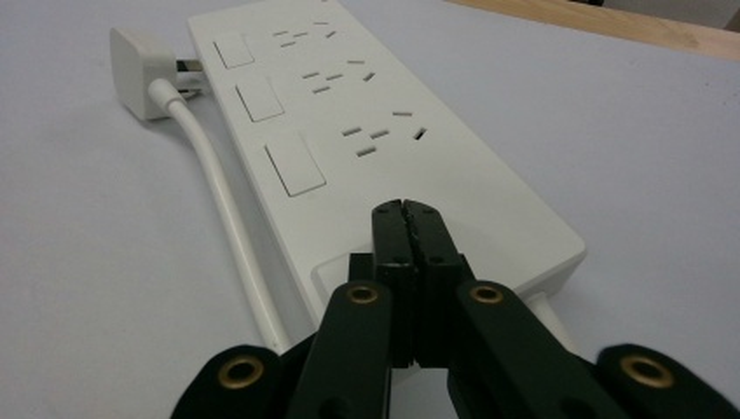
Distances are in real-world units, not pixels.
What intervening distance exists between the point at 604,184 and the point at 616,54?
117 mm

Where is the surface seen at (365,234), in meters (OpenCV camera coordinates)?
(-0.001, 0.008, 0.115)

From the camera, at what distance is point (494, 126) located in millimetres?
189

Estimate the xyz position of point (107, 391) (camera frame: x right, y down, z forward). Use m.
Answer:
(-0.078, 0.055, 0.113)

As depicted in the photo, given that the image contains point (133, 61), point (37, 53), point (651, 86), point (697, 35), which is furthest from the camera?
point (697, 35)

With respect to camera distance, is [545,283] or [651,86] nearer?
[545,283]

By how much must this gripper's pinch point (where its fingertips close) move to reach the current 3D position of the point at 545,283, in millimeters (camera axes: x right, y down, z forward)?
(45, 16, 3)

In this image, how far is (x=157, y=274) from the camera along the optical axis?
137mm

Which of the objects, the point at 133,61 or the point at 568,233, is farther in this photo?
the point at 133,61

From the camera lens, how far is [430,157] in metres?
0.140

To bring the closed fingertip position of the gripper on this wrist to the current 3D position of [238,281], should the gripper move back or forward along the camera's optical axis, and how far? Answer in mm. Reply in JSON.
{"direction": "forward", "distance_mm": 23}

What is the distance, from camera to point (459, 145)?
14.4 cm

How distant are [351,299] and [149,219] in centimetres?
12.0

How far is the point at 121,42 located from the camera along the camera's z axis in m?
0.173

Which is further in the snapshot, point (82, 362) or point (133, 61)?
point (133, 61)

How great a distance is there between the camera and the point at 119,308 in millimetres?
129

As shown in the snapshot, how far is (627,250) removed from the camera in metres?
0.144

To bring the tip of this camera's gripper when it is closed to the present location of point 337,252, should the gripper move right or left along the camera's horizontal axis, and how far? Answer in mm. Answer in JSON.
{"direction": "left", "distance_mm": 18}

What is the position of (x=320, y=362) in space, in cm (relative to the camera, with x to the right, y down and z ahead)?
(-0.7, 2.2, 5.5)

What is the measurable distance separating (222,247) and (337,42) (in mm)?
116

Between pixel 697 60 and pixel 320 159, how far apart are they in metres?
0.241

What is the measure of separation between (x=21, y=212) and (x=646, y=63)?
0.328 meters

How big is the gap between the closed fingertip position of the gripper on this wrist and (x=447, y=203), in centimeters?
2.4

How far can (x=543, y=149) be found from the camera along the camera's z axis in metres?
0.179

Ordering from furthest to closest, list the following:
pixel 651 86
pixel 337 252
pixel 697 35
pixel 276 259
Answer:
pixel 697 35 → pixel 651 86 → pixel 276 259 → pixel 337 252

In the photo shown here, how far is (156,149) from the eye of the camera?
179 mm

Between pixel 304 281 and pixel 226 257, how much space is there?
4.8cm
